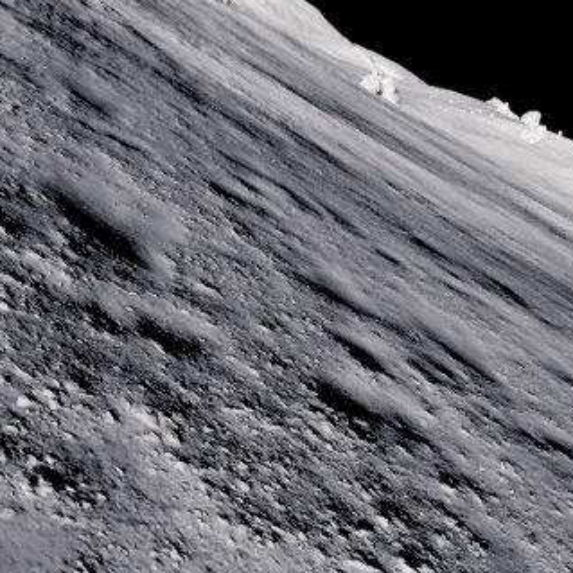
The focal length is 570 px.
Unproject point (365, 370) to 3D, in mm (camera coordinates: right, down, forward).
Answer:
(658, 720, 4741)

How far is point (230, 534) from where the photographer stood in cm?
238

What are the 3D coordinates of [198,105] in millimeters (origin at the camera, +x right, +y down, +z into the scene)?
(-1806, -3632, 12321)

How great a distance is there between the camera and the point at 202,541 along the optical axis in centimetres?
227

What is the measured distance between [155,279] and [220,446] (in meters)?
1.72

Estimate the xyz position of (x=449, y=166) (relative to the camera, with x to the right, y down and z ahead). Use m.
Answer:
(11.60, -8.28, 42.30)

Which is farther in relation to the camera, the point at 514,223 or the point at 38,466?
the point at 514,223

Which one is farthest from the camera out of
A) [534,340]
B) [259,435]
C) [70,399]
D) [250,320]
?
[534,340]

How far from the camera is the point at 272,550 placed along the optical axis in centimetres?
242

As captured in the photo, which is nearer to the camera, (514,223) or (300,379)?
(300,379)

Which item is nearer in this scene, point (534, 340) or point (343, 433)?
point (343, 433)

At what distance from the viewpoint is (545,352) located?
28.1 feet

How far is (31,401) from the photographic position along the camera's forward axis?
2496mm

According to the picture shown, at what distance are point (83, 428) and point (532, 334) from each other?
8.29 metres

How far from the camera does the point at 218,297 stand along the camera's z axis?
178 inches

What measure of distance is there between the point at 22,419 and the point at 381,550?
1839mm

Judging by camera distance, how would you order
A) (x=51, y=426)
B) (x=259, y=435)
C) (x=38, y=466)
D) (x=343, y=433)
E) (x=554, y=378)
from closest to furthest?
(x=38, y=466), (x=51, y=426), (x=259, y=435), (x=343, y=433), (x=554, y=378)

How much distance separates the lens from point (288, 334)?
458 cm

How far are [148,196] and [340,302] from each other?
2.18 meters

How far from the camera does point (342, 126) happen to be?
25897 millimetres

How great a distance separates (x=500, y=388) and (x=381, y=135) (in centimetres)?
2956

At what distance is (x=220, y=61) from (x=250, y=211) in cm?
1799

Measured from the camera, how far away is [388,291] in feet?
23.9
